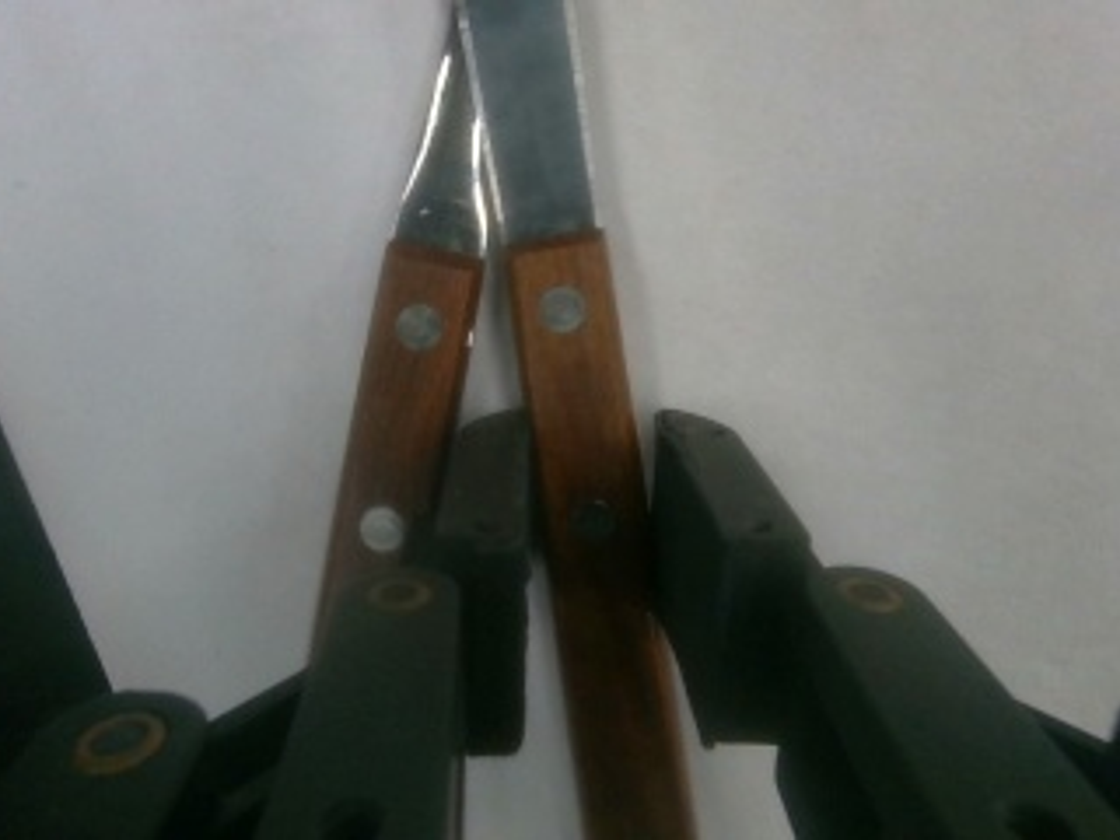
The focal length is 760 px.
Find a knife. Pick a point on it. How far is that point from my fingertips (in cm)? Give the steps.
Where the fingertips would meet: pixel (584, 465), depth: about 11.2 cm
Knife: pixel (579, 474), depth: about 8.6 cm
Ahead = object depth - fingertip depth = 8.6 - 11.2 = -2.6 cm
Right of the fingertips: about -0.3 cm
Down from the fingertips: about 0.0 cm
Total distance = sqrt(ahead^2 + right^2 + down^2) = sqrt((-2.6)^2 + (-0.3)^2 + 0.0^2) = 2.6 cm
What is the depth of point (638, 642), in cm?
8.7
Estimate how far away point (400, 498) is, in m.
0.087
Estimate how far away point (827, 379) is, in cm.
11.1
